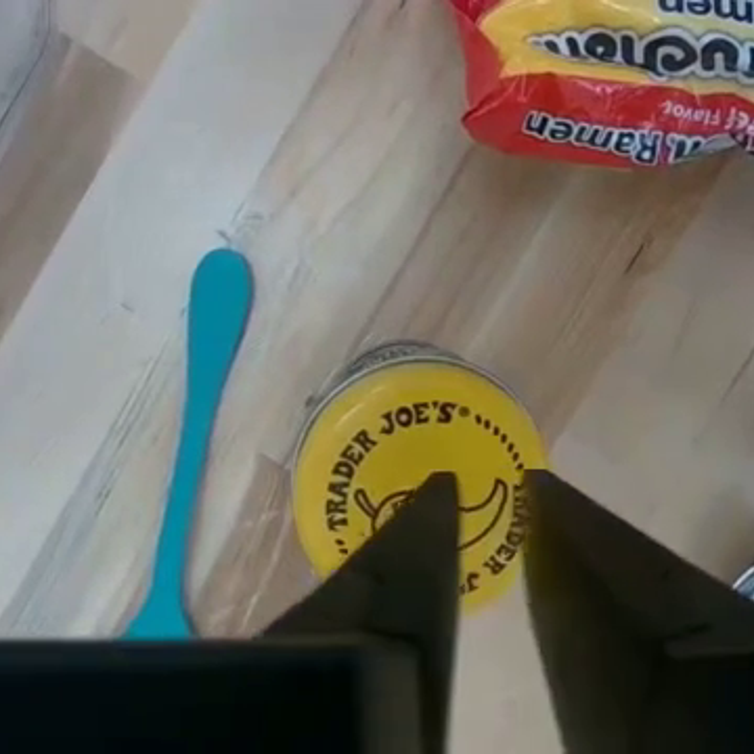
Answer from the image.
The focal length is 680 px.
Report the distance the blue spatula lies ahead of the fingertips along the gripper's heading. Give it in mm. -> The blue spatula: 120 millimeters.
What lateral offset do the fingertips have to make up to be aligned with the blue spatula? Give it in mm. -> 81 millimeters to the left, approximately.
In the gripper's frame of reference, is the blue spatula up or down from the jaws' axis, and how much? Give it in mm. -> That's 9 millimeters up, gripper frame.
